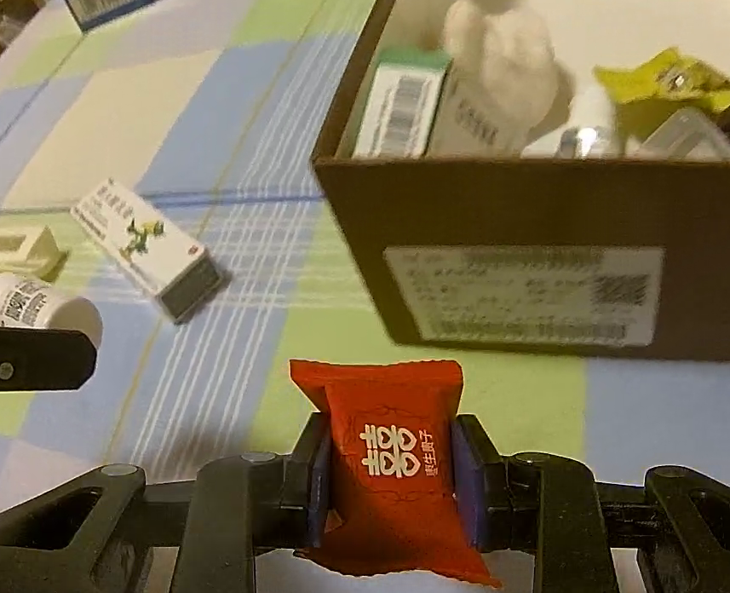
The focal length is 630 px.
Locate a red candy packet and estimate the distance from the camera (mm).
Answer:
(394,451), 130 mm

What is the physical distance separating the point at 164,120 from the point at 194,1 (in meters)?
0.201

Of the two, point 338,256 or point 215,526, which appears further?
point 338,256

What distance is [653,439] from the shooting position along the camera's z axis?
9.39 inches

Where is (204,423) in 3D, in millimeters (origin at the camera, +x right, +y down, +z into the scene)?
(-77, 61, 298)

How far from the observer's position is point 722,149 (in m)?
0.261

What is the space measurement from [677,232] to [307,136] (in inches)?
10.57

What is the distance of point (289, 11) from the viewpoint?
0.513 meters

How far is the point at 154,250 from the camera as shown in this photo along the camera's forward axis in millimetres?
341

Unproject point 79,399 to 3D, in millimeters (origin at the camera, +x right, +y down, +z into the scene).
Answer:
(-158, 57, 325)

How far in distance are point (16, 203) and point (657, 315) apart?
0.460 m

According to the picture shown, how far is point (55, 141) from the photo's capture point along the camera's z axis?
0.492m

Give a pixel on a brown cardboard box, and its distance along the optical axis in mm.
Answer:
(650,275), 211 mm

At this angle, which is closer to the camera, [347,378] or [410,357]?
[347,378]

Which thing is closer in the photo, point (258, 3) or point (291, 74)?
point (291, 74)

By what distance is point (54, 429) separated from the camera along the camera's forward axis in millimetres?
317

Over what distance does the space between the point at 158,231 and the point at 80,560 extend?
30.4 cm

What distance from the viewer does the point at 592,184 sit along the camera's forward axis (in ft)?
0.602

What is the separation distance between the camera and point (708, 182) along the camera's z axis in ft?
0.560
